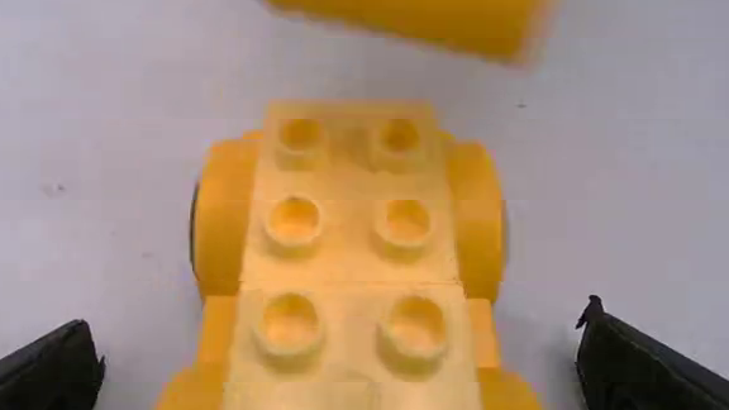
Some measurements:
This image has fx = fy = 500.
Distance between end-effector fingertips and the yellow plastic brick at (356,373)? 3.4 cm
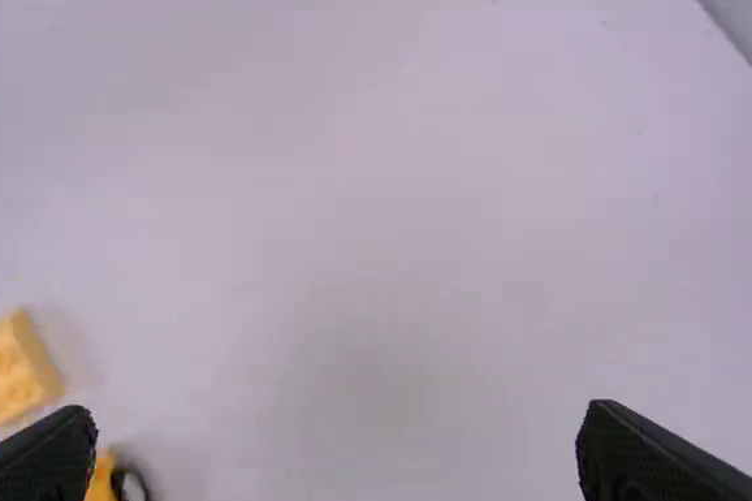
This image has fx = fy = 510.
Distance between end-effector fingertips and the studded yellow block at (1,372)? 20.4 cm
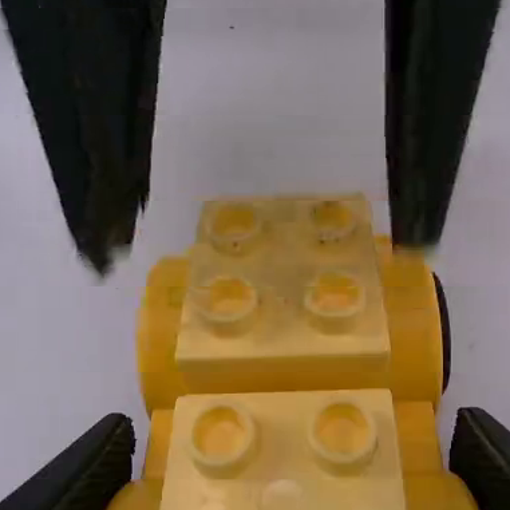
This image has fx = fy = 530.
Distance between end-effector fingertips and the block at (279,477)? 2.5 cm
